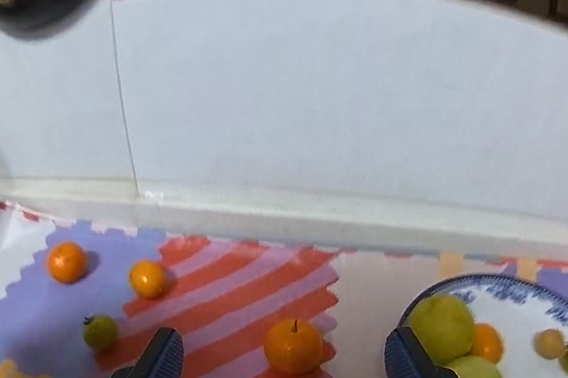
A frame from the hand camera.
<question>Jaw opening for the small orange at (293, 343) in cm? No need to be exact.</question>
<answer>Around 4 centimetres</answer>
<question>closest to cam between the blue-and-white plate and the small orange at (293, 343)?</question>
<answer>The small orange</answer>
